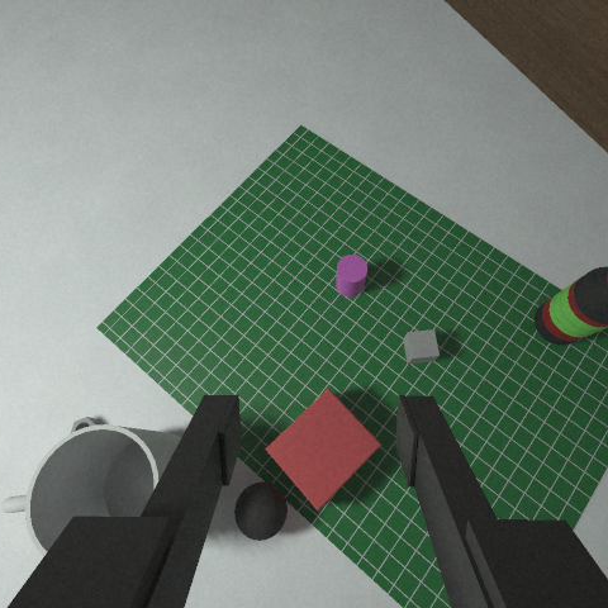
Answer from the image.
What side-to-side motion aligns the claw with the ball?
4.1 centimeters left

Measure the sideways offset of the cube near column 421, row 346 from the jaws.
8.7 centimeters right

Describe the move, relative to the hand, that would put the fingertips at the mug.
17.5 centimeters left, then 14.4 centimeters down, then 14.3 centimeters forward

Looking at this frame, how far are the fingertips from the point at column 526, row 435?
about 27.9 centimeters

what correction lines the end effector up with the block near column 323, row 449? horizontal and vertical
0.4 centimeters right, then 11.6 centimeters down

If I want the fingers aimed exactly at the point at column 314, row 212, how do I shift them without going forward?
0.4 centimeters left, then 4.6 centimeters up

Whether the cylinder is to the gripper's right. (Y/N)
Y

